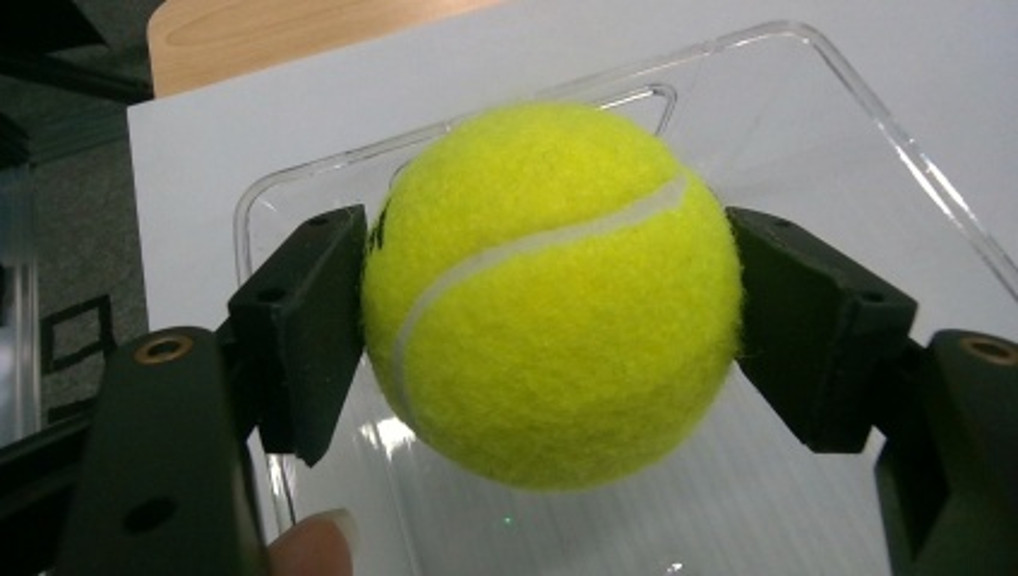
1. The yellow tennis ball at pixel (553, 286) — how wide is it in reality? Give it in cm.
6.7
